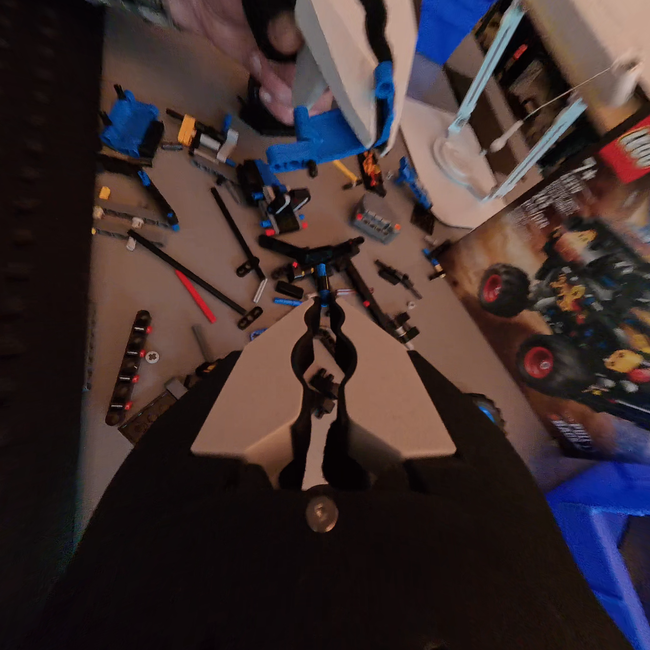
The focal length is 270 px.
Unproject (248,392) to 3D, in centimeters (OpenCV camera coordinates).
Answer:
(-2.2, 1.9, 7.8)

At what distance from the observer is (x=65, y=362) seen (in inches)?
5.85

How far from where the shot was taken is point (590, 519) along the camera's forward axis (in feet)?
0.702

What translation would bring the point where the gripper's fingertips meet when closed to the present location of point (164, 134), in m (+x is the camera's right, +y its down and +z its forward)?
(-0.140, -0.150, 0.084)

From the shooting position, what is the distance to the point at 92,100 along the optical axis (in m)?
0.204

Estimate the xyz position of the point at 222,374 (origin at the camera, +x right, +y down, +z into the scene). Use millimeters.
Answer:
(-32, 15, 84)

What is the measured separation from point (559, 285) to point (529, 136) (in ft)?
7.942

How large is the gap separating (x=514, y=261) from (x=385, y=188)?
6.58 inches

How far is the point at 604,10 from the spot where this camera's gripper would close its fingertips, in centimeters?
34.9

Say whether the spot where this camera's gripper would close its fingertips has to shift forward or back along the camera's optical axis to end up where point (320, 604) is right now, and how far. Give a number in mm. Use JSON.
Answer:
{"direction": "back", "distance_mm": 113}

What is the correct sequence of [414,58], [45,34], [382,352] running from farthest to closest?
[414,58]
[45,34]
[382,352]

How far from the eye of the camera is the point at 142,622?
3.8 centimetres

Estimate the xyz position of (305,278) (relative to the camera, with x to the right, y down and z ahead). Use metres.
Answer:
(-0.017, -0.041, 0.244)

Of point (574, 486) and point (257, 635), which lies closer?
point (257, 635)

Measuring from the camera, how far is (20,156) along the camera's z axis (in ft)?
0.545

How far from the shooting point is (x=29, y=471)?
0.127m

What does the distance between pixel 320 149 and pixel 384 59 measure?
0.163 ft

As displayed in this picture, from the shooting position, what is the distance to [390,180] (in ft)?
1.113

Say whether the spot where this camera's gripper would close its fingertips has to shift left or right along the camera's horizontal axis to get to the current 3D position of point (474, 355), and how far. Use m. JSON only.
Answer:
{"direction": "right", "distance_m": 0.162}

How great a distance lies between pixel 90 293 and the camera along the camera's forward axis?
0.580 feet

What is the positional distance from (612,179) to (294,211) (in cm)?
23.2

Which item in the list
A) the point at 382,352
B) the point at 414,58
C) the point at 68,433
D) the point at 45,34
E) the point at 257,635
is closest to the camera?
the point at 257,635

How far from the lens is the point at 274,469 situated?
7.1 centimetres

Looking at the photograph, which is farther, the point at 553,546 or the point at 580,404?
the point at 580,404

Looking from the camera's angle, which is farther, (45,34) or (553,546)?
(45,34)

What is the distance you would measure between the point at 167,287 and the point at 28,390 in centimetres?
9.2

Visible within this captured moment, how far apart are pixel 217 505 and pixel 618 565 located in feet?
1.065
